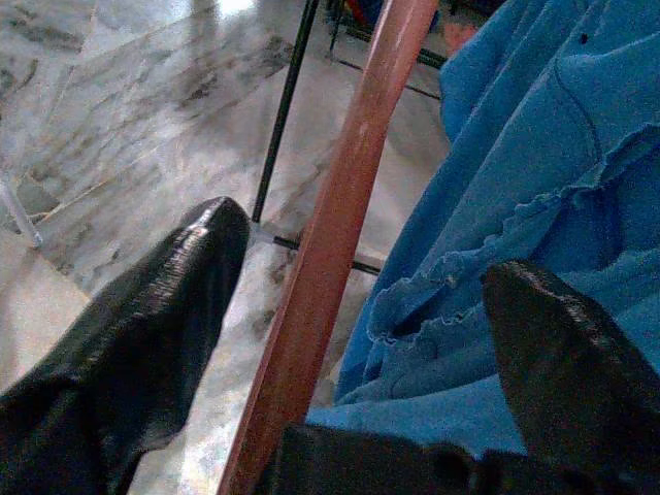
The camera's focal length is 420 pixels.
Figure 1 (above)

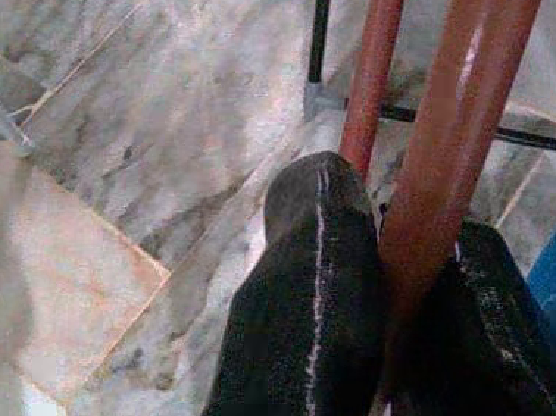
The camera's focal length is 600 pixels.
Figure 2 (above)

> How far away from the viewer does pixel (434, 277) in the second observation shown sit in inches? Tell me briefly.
Roughly 3 in from the viewpoint.
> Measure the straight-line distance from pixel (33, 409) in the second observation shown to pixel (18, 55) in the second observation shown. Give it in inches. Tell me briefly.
Somewhere around 19 in.
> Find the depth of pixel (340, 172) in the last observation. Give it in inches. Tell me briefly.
It's 3 in away.
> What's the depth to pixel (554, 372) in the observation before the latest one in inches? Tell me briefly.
3 in.
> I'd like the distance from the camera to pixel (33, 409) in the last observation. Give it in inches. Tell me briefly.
29 in, roughly.
